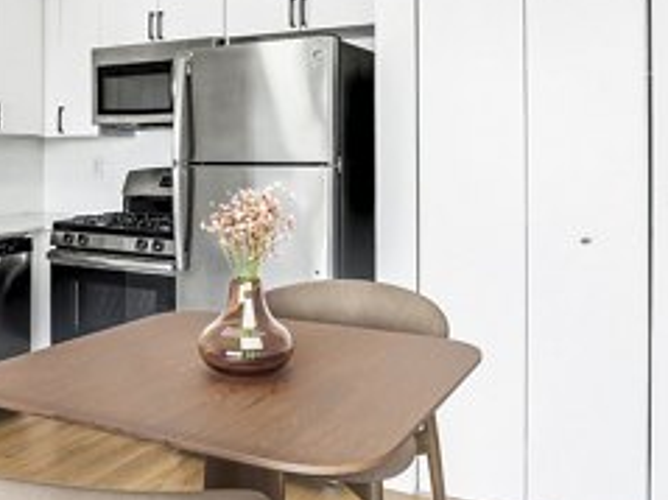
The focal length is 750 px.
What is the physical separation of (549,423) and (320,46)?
162cm

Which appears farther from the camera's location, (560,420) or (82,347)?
(560,420)

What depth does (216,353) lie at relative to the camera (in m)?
1.52

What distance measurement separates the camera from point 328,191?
2964 mm

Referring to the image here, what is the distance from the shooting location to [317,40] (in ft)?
9.61

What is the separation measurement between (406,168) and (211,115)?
0.86 metres

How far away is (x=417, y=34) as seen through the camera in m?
2.90

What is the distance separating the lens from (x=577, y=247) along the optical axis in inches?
110

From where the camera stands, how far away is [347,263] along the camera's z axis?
10.1 feet

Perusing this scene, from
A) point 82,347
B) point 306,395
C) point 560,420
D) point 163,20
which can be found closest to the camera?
point 306,395

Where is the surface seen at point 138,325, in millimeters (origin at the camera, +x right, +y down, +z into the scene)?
(-512, 189, 1927)

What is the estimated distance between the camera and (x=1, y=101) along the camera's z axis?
3.80 meters

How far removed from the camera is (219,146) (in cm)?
314

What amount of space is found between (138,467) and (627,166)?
7.26 feet

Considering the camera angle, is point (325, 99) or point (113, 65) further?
point (113, 65)

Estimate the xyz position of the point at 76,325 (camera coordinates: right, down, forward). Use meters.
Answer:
(-1.28, 0.36, 3.66)

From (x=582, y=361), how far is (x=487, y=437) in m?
0.45

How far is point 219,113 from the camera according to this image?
313 centimetres

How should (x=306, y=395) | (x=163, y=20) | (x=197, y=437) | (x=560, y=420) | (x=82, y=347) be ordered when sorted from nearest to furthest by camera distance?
(x=197, y=437) < (x=306, y=395) < (x=82, y=347) < (x=560, y=420) < (x=163, y=20)

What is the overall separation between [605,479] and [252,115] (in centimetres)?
184

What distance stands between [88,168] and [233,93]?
63.2 inches

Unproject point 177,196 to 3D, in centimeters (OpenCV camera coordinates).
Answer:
(-69, -24, 320)

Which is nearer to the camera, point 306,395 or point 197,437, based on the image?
point 197,437
